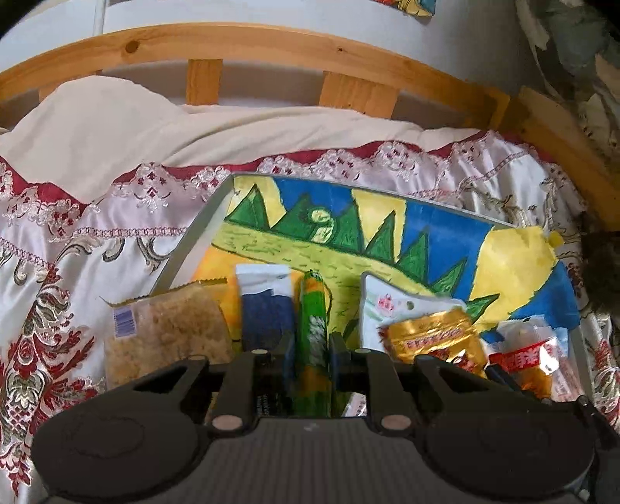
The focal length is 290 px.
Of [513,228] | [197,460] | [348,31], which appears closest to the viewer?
[197,460]

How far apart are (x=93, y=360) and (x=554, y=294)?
1.310 ft

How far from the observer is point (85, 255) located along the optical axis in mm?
192

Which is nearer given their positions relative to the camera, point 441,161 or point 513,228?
point 513,228

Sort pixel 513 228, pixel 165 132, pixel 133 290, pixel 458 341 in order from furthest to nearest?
1. pixel 165 132
2. pixel 513 228
3. pixel 133 290
4. pixel 458 341

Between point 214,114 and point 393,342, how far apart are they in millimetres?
313

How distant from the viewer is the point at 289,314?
0.631 feet

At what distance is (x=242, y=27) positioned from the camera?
0.261m

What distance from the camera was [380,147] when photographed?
0.304 meters

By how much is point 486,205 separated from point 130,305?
1.184 ft

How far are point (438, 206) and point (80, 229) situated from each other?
0.342 meters

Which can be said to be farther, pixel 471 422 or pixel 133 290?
pixel 133 290

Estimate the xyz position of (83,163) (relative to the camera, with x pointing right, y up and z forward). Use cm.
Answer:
(-25.3, 11.7, 22.5)

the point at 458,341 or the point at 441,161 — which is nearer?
the point at 458,341

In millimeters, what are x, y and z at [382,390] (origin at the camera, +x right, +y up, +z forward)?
(20, -34, 74)

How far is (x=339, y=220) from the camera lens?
26.5 cm

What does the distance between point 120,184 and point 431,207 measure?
12.09 inches

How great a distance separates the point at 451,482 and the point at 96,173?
1.161ft

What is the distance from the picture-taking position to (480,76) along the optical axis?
392 mm

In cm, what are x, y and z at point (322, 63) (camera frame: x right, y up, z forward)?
(1.4, 27.9, 31.8)

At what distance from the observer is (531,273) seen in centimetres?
23.4

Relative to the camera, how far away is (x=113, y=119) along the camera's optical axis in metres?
0.246

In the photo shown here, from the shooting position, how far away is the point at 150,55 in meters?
0.253
